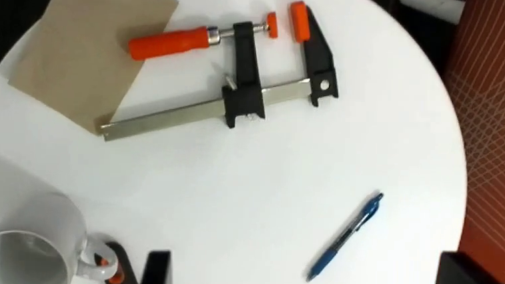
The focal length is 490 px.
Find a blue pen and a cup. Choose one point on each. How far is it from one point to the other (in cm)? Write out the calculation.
Blue pen: at (370, 208), depth ≈ 59.0 cm
Cup: at (41, 270), depth ≈ 54.4 cm
Difference in the image plane ≈ 38.7 cm
Depth difference = 59.0 − 54.4 = 4.6 cm
Distance = √(difference in the image plane² + depth difference²) = √(38.7² + 4.6²) = 39.0 cm
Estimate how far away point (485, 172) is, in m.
0.852
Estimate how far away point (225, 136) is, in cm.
54.6
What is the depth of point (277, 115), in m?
0.542
